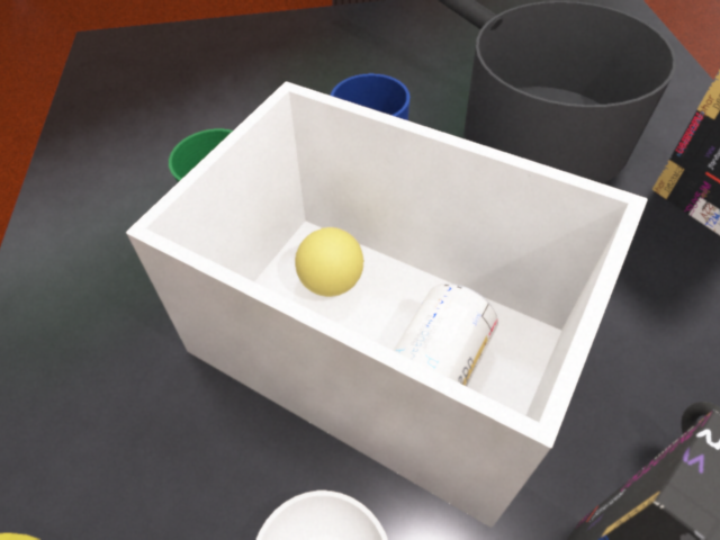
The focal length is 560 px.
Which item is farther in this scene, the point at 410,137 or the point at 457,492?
the point at 410,137

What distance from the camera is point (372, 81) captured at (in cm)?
60.9

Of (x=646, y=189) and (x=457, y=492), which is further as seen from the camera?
(x=646, y=189)

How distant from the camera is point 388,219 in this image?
0.538 metres

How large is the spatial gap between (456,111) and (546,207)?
33.6 centimetres

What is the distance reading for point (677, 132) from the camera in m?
0.697

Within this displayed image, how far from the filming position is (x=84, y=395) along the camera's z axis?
0.490 m

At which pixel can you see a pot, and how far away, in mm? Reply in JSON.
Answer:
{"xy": [565, 71], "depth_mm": 727}

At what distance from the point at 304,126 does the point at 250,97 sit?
29.3 centimetres

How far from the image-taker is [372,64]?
0.798m

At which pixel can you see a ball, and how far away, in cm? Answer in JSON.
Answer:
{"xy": [329, 262], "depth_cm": 50.2}

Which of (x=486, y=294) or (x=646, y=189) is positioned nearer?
(x=486, y=294)

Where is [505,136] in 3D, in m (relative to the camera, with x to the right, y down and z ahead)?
(0.155, -0.143, 0.610)

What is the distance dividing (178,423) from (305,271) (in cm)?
17.3

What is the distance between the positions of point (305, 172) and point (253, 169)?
81 millimetres

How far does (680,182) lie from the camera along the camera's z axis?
1.989 feet

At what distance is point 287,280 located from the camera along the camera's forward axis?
563mm

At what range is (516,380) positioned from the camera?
0.496 m

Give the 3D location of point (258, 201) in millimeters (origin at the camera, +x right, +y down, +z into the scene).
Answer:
(-94, -63, 507)
